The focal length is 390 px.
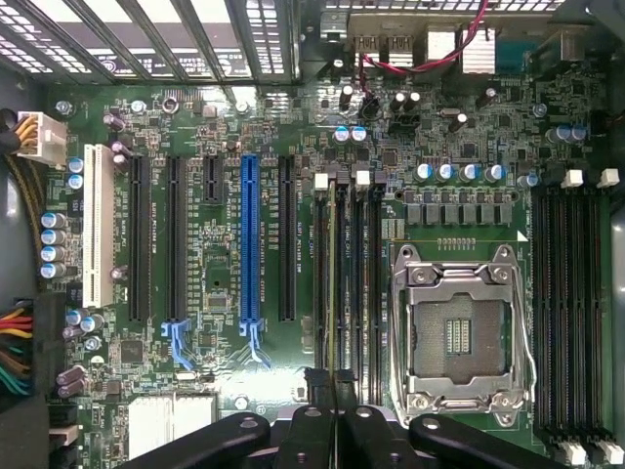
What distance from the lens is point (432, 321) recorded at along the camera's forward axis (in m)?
0.214

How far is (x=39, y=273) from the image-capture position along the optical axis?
0.693ft

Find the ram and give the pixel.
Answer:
(332,275)

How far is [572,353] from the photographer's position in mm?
216

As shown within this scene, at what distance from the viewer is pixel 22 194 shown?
206mm

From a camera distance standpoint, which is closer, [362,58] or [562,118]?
[362,58]

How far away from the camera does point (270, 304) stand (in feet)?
0.707

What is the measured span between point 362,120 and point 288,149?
0.045 metres

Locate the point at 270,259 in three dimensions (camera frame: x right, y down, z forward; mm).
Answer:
(-23, 11, 216)

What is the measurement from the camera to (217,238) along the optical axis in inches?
8.50

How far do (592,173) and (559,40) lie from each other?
0.236 feet

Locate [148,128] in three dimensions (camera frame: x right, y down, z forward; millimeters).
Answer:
(-92, -63, 216)

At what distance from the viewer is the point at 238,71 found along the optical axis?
20.5 cm

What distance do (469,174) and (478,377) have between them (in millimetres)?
113

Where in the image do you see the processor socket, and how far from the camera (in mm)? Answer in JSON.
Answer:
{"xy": [458, 333], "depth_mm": 215}

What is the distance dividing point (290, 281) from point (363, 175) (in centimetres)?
7.0

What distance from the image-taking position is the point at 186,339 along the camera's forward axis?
8.44 inches
